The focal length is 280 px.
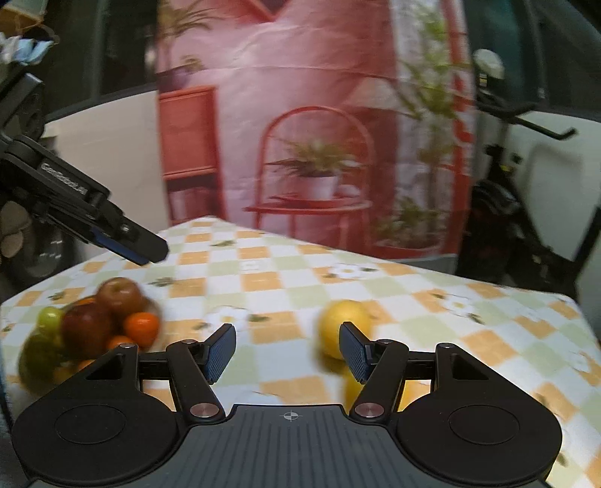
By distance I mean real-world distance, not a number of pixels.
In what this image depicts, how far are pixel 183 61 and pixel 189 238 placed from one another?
62.8cm

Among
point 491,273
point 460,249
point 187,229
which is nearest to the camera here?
point 187,229

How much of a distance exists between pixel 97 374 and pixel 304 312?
0.920 feet

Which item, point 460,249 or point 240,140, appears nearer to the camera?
point 240,140

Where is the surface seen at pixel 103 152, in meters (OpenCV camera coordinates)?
(-0.852, -0.508, 1.016)

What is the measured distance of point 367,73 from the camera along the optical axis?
79.3 centimetres

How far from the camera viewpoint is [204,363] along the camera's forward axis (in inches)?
3.60

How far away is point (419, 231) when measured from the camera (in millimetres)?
1079

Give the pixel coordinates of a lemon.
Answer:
(340, 327)

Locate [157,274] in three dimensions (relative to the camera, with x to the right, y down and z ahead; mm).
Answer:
(-214, 20, 427)

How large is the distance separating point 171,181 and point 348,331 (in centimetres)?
89.8

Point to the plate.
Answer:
(148,347)

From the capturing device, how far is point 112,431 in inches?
1.71

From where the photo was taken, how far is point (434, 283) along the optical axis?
1.258 feet

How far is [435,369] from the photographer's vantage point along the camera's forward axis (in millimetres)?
77

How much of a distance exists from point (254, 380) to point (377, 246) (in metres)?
0.95

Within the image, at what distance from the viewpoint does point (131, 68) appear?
0.99 m

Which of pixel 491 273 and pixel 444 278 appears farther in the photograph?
pixel 491 273

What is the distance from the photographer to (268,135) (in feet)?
2.80
